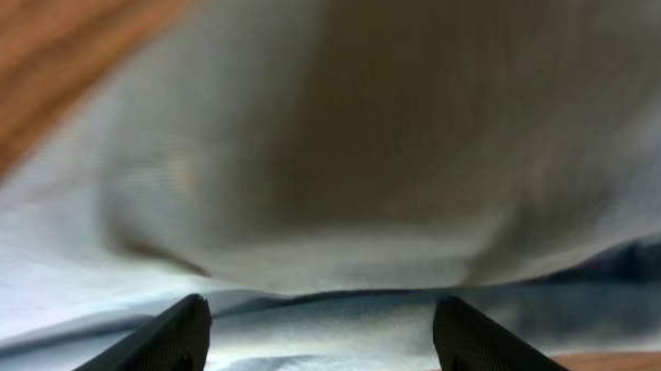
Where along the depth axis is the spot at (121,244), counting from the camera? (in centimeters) 12.0 centimeters.
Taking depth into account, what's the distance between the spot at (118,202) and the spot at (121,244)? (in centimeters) 2.0 centimeters.
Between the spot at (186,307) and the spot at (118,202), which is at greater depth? The spot at (118,202).
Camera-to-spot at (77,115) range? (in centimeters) 9.1 centimeters.
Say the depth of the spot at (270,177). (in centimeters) 9.8 centimeters.
